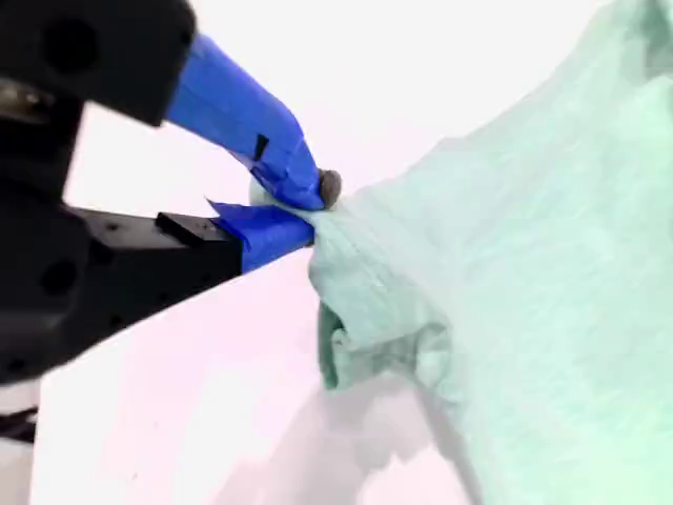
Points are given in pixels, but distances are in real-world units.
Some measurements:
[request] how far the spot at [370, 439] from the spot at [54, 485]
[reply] 19.4 cm
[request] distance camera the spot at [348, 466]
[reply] 15.9 cm
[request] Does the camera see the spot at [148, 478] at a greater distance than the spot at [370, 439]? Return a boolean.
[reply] true
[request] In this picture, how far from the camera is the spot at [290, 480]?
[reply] 17.0 cm
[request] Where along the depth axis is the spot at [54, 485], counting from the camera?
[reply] 24.2 cm
